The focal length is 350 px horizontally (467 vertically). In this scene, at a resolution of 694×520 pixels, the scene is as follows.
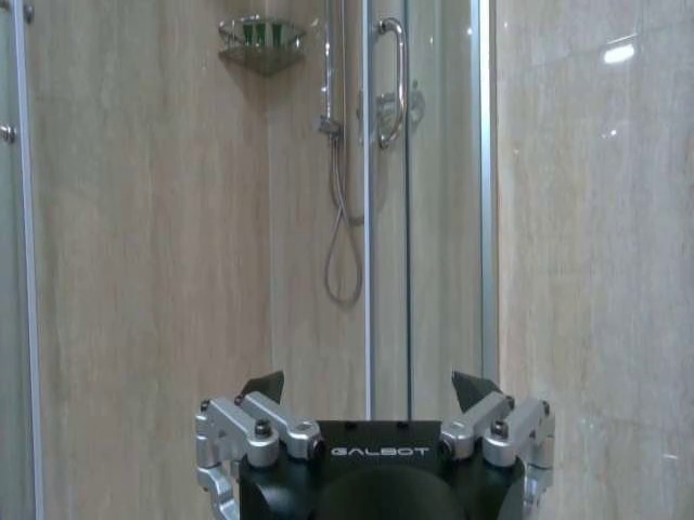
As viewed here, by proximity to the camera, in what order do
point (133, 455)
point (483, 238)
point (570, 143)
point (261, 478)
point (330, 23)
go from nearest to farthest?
point (261, 478) → point (570, 143) → point (483, 238) → point (133, 455) → point (330, 23)

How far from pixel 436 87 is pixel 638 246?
21.60 inches

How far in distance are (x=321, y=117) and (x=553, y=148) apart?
0.655m

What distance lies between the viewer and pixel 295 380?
133.1 centimetres

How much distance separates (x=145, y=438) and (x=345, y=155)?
912 mm

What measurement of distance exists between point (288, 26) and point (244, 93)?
24.8 cm

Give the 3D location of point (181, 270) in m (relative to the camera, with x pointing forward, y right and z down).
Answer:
(1.158, -0.564, 0.016)

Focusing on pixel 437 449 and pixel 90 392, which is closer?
pixel 437 449

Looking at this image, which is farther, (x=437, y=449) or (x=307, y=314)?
(x=307, y=314)

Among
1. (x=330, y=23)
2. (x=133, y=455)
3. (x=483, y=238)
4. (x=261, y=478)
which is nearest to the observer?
(x=261, y=478)

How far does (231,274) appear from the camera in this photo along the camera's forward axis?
51.06 inches

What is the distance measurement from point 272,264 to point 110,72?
0.693 metres

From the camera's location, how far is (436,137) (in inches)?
38.36

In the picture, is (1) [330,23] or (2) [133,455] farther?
(1) [330,23]

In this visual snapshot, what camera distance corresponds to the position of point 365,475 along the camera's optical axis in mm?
113

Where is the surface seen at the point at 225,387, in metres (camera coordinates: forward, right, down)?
(1.274, -0.462, 0.337)

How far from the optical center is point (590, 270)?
751mm

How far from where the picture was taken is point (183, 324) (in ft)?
3.809

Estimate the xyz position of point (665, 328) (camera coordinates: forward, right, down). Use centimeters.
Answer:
(67.8, 60.4, 9.5)

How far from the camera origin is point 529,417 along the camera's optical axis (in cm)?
14.1

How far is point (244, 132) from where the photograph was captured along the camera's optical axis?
1.334 meters

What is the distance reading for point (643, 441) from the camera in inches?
27.62

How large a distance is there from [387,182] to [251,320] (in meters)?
0.673
